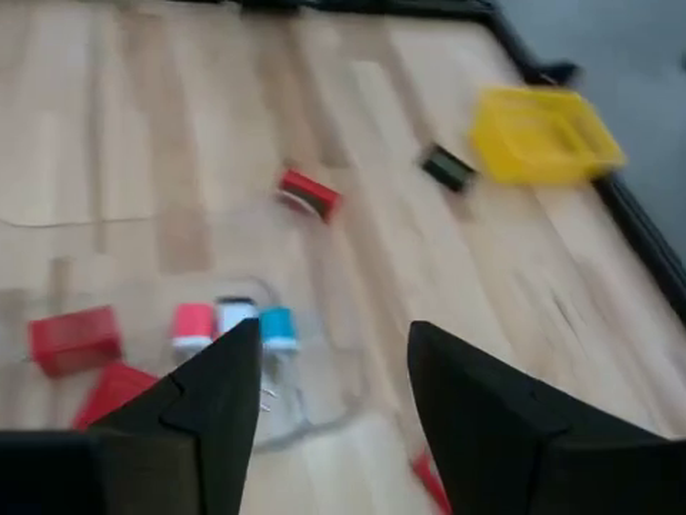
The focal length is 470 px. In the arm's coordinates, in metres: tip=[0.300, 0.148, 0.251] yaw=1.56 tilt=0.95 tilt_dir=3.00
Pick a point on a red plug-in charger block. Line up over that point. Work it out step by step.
Red plug-in charger block: pixel (75, 338)
Spot straight below the gripper: (236, 487)
Offset right in the picture ≈ -0.119 m
Offset up in the picture ≈ 0.081 m
Picture right, in the arm's axes = (cos(yaw), sin(yaw)) = (cos(1.56), sin(1.56)) = (0.011, 1.000)
Picture up, in the arm's axes = (-sin(yaw), cos(yaw)) = (-1.000, 0.011)
Move = offset right × picture right + offset up × picture up = -0.119 × (0.011, 1.000) + 0.081 × (-1.000, 0.011) = (-0.082, -0.118) m
Target = tip + move = (0.300, 0.148) + (-0.082, -0.118) = (0.218, 0.030) m
Distance to move = √((-0.082)² + (-0.118)²) = 0.144 m
Already lined up (within 0.02 m)? 0.144 ≥ 0.02, so no
